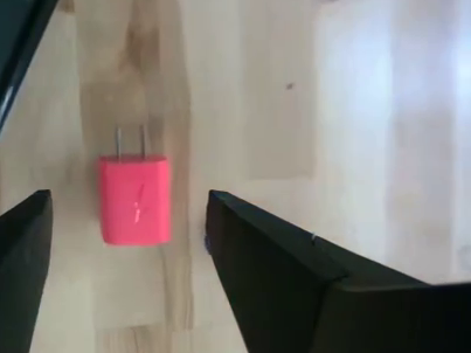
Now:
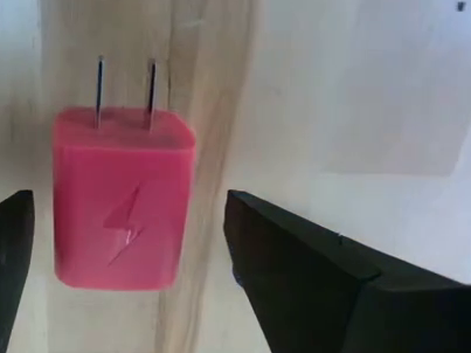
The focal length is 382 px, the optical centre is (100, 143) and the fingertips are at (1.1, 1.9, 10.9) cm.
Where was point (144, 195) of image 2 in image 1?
[146, 188]
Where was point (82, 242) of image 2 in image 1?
[117, 219]
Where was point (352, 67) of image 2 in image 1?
[245, 121]
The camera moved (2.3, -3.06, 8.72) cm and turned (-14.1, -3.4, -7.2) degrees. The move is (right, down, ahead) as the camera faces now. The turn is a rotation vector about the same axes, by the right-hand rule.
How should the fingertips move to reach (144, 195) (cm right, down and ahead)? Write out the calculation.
In image 1: (146, 188)
Lens distortion: small
Without the rotation = (146, 188) rotated by (14.1, 3.4, 7.2) degrees = (169, 101)
Disparity in y = 101 - 195 = -94 px
Pixels from centre = 101 - 143 = -42 px
Depth = (focal length * move down - pixels from centre * move ahead) / disparity = (382 * (-3.06) - (-42) * 8.72) / (-94) = (-1168.92 - (-366.24)) / (-94) = -802.68 / (-94) = 8.5 cm
Right of the camera = (x - centre x) * depth / focal length = (144 - 100) * 8.5 / 382 = 1.0 cm
Down from the camera = (y - centre y) * depth / focal length = (195 - 143) * 8.5 / 382 = 1.2 cm
Offset = (right, down, depth) - fingertips = (1.0, 1.2, 8.5) - (1.1, 1.9, 10.9) = (-0.1, -0.7, -2.4) cm
Would the fingertips close on that exact spot? maybe
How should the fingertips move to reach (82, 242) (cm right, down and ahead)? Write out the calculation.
In image 1: (117, 219)
Lens distortion: small
Without the rotation = (117, 219) rotated by (14.1, 3.4, 7.2) degrees = (136, 127)
Disparity in y = 127 - 242 = -115 px
Pixels from centre = 127 - 143 = -16 px
Depth = (focal length * move down - pixels from centre * move ahead) / disparity = (382 * (-3.06) - (-16) * 8.72) / (-115) = (-1168.92 - (-139.52)) / (-115) = -1029.4 / (-115) = 9.0 cm
Right of the camera = (x - centre x) * depth / focal length = (82 - 100) * 9.0 / 382 = -0.4 cm
Down from the camera = (y - centre y) * depth / focal length = (242 - 143) * 9.0 / 382 = 2.3 cm
Offset = (right, down, depth) - fingertips = (-0.4, 2.3, 9.0) - (1.1, 1.9, 10.9) = (-1.5, 0.4, -1.9) cm
Would the fingertips close on that exact spot? yes
